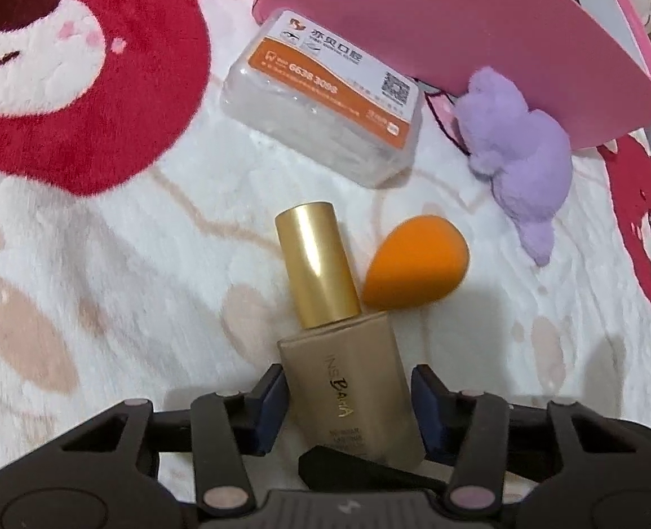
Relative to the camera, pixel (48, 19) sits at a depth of 144 mm.
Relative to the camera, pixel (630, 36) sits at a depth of 245 mm.
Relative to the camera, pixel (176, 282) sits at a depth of 152 mm.
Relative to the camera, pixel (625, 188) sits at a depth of 335 mm.
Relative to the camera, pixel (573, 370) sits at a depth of 241 mm.
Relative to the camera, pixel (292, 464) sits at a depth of 146 mm.
